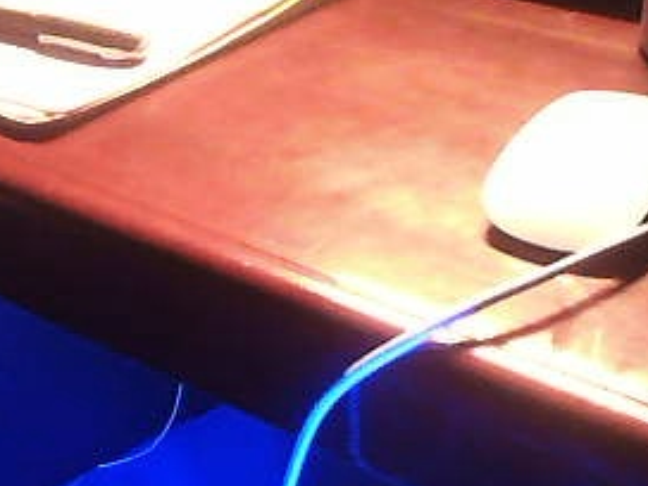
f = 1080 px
Give me the range from the camera to the spot at (x=422, y=337).
about 0.318 metres
Work out how far the spot at (x=67, y=225) is from the camera's viewpoint.
about 0.402 metres
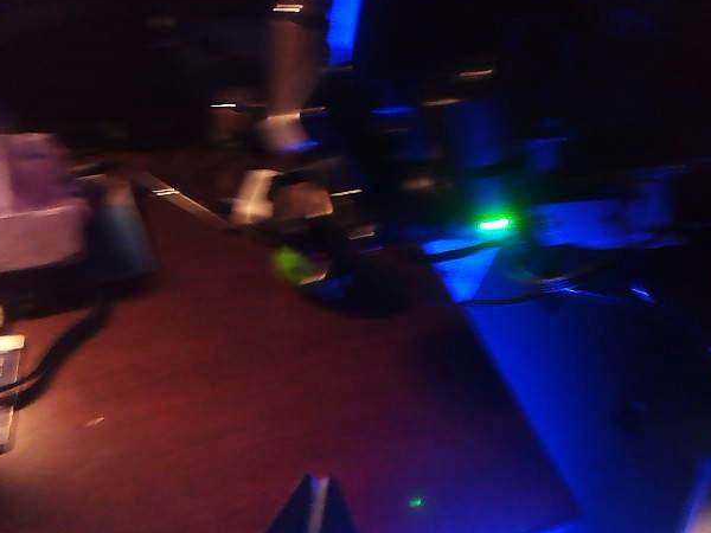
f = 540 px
Give me the range from the camera to the spot at (x=607, y=168).
about 0.318 metres
Work out how far the spot at (x=339, y=336) is from the camera's viewpoint.
about 0.551 metres
